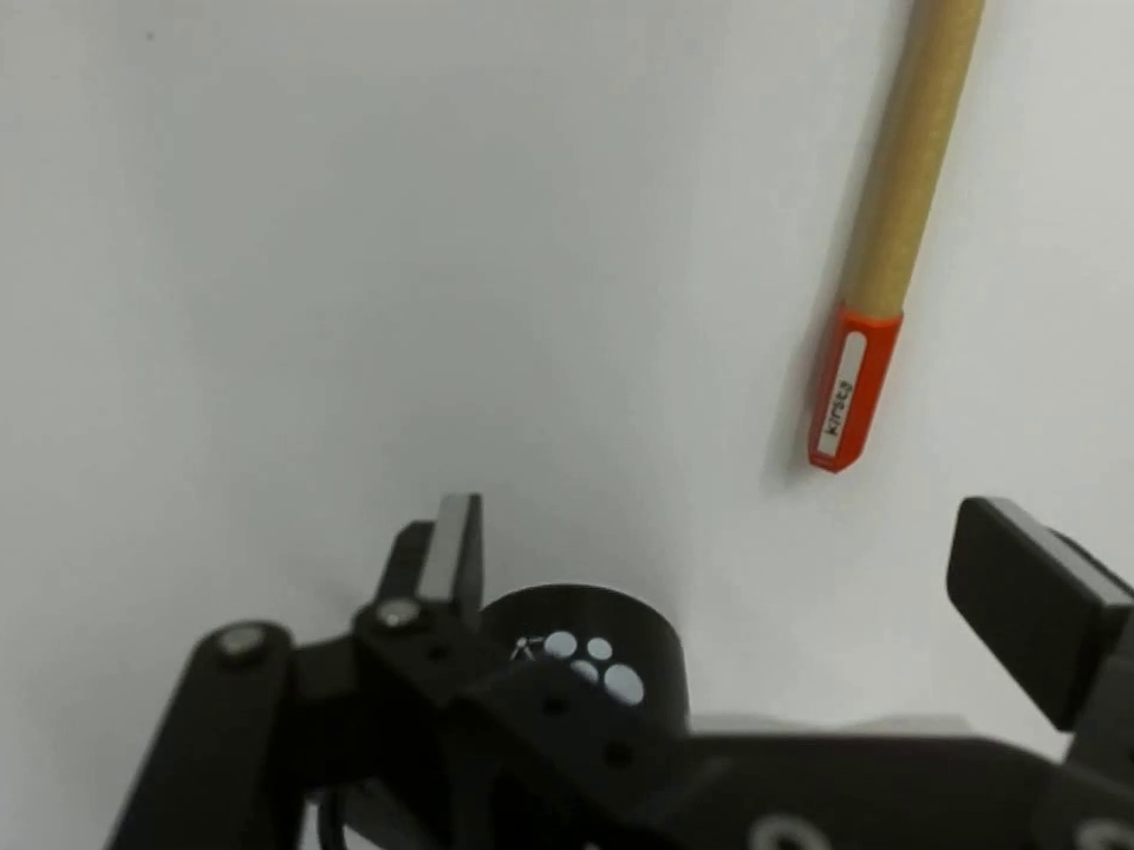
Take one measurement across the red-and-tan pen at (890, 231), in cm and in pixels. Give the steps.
Real size ≈ 1.5 cm
Edges: (856, 223), (920, 239)
Apparent size = sqrt((920 - 856)^2 + (239 - 223)^2) = 66 px
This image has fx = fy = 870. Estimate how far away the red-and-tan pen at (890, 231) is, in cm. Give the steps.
Depth = focal length * real size / apparent size = 870 * 1.5 / 66 = 19.8 cm
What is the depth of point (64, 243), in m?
0.226
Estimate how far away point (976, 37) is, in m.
0.177
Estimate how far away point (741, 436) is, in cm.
25.3
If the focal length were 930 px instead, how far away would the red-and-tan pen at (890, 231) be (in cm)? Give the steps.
Depth = focal length * real size / apparent size = 930 * 1.5 / 66 = 21.1 cm
